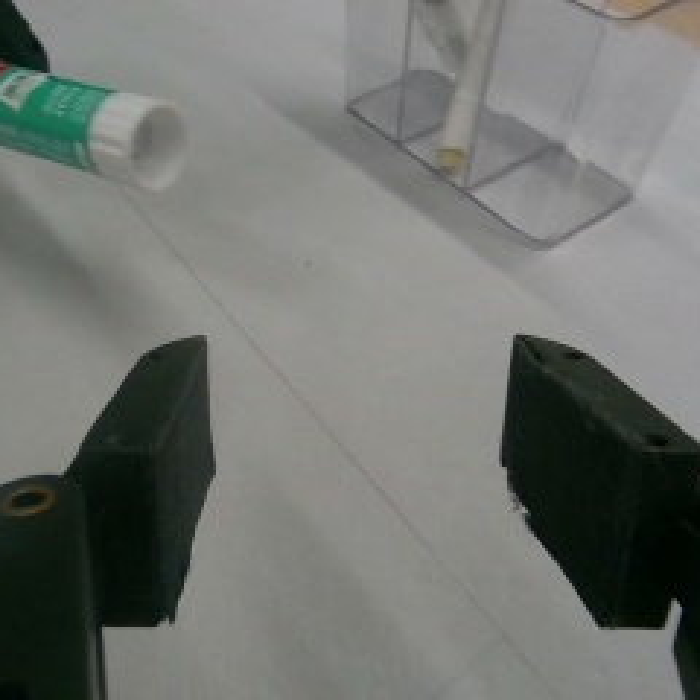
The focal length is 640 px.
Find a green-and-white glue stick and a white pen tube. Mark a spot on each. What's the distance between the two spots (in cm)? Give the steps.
Green-and-white glue stick: at (91, 126), depth ≈ 17.3 cm
White pen tube: at (476, 65), depth ≈ 22.0 cm
Gap across the image ≈ 12.4 cm
Depth gap = 22.0 − 17.3 = 4.7 cm
Distance = √(gap across the image² + depth gap²) = √(12.4² + 4.7²) = 13.3 cm
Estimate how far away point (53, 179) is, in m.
0.274
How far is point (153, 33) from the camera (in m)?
0.354
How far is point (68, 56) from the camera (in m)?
0.340
